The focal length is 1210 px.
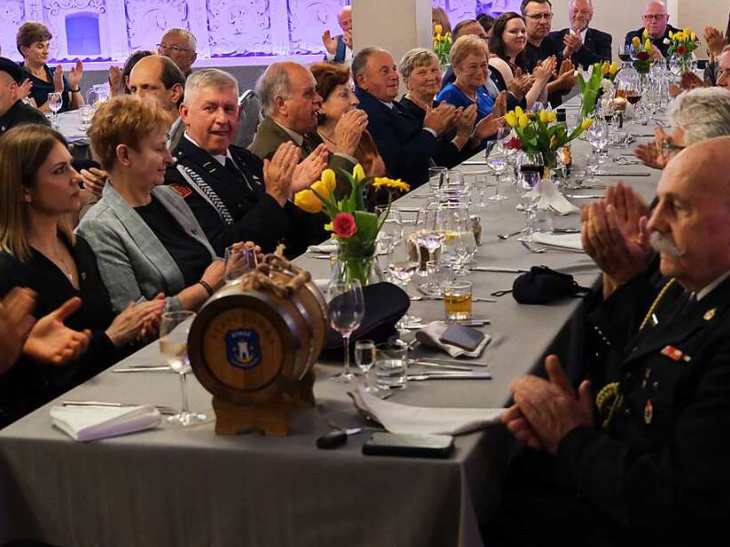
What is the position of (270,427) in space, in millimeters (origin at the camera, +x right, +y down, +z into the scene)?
(-172, 280, 2192)

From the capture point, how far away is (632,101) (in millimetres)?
7557

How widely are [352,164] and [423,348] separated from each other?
253cm

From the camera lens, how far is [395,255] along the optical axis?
3699mm

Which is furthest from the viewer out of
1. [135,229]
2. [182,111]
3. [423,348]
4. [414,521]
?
[182,111]

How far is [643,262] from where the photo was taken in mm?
2827

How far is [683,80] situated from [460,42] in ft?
6.14

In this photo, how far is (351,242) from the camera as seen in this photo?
2.90 m

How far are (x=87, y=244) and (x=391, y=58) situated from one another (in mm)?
3452

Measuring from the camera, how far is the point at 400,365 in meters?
2.47

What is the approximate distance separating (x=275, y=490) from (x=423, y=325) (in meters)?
0.88

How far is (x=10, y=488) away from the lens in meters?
2.26

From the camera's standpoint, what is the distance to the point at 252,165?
4.89 metres

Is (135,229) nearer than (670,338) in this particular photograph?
No

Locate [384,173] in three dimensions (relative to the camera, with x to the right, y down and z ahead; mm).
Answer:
(89, -473, 5683)

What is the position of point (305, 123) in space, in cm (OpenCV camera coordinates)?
(-26, -66, 527)

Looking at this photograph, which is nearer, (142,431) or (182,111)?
(142,431)

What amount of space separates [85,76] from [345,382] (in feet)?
40.6

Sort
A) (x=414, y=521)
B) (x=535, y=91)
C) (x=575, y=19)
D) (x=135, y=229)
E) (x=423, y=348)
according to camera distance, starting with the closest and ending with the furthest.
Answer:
(x=414, y=521)
(x=423, y=348)
(x=135, y=229)
(x=535, y=91)
(x=575, y=19)

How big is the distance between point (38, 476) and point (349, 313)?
0.68m

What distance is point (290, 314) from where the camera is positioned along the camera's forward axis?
2.15m

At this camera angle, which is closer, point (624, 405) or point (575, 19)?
point (624, 405)

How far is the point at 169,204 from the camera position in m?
3.97
